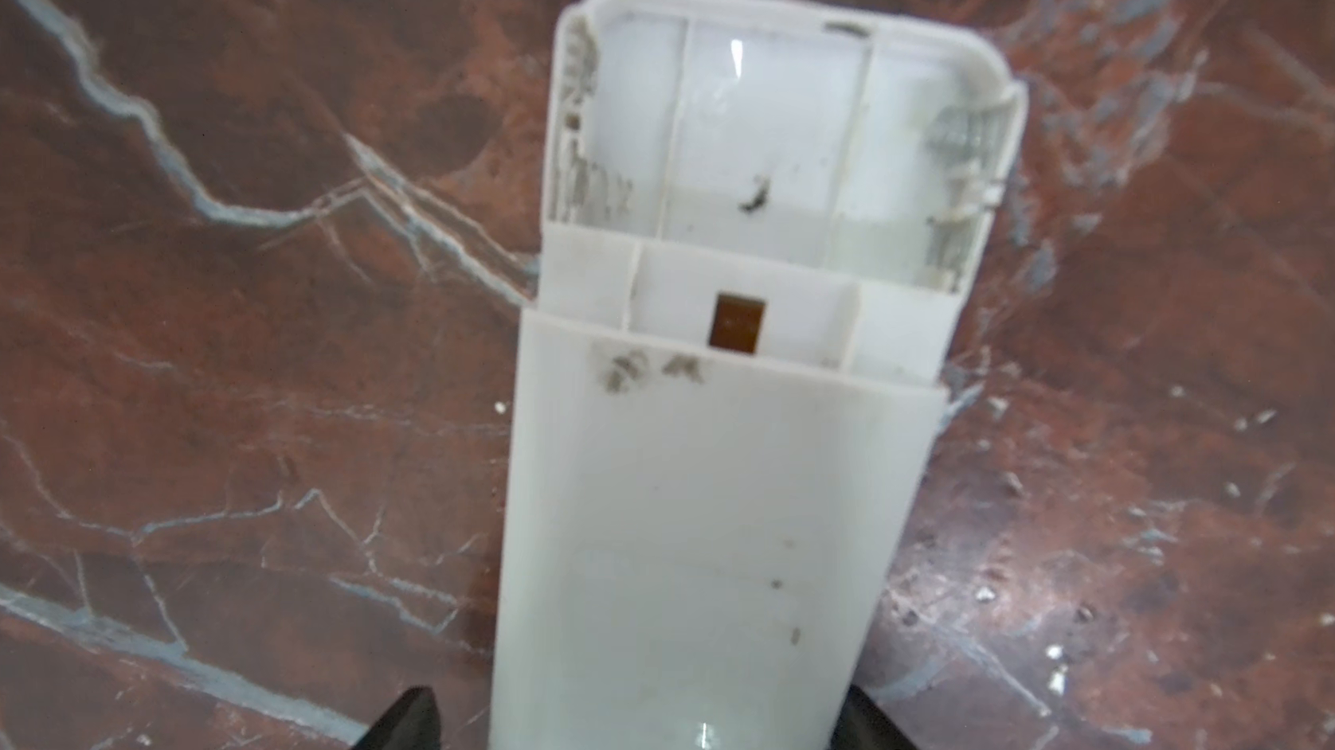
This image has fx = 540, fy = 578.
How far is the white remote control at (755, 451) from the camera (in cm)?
6.8
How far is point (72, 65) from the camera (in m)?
0.081
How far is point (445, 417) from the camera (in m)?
0.090
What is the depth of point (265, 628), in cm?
10.8
